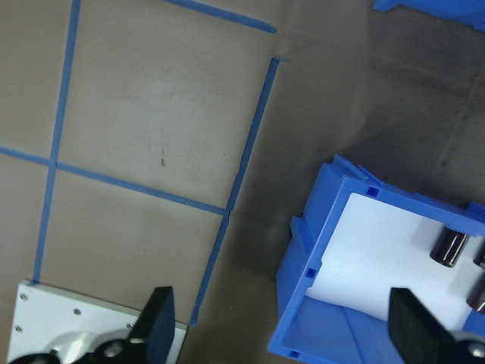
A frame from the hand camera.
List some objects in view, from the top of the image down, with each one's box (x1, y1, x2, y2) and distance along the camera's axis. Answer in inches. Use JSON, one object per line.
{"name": "blue plastic bin", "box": [268, 156, 485, 364], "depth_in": 16.1}
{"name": "black cylinder", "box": [430, 228, 468, 268], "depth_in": 17.5}

